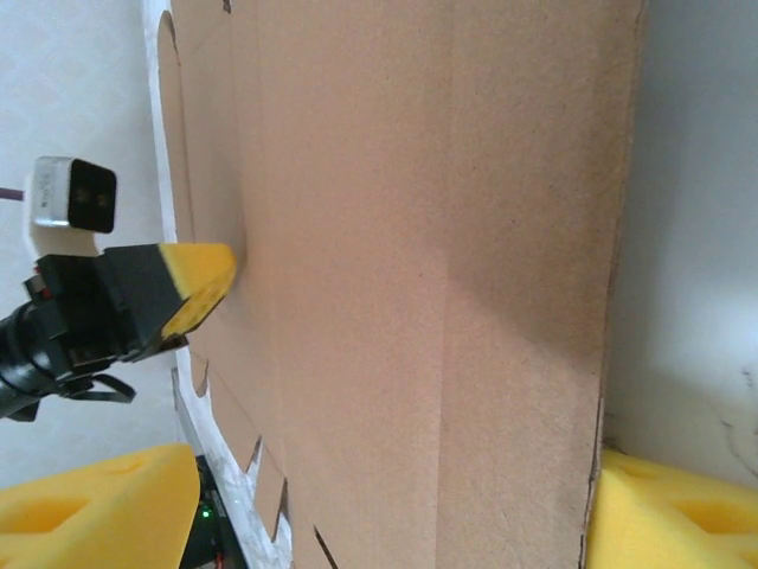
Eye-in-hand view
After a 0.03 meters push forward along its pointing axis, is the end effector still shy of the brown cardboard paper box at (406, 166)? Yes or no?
yes
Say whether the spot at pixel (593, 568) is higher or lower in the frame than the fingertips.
lower
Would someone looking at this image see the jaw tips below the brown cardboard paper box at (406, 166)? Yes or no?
yes
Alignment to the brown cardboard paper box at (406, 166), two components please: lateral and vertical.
0.01 meters right, 0.05 meters up
